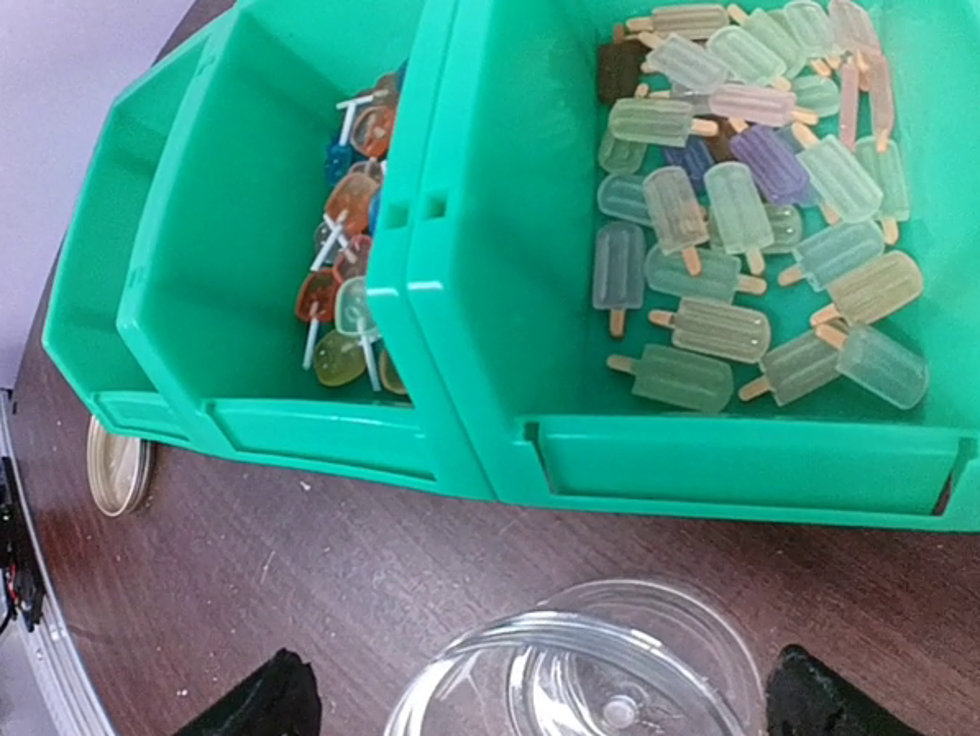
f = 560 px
How far sideways, vertically and forward or back is the green bin seen at 560,431 from the tool tip? In cm, please. No need to be exact. Positive means left and down and forward. -> 0, -3, 4
